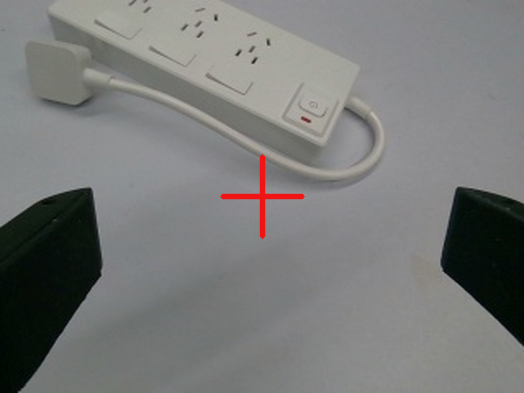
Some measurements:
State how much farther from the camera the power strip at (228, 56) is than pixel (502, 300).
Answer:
167 mm.
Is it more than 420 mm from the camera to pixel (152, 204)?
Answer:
No.
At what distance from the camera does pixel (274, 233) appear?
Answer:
221 mm.
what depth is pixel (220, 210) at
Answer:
222 mm.
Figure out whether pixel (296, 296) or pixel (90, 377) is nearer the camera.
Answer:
Pixel (90, 377).
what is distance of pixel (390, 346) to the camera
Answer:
204 mm.
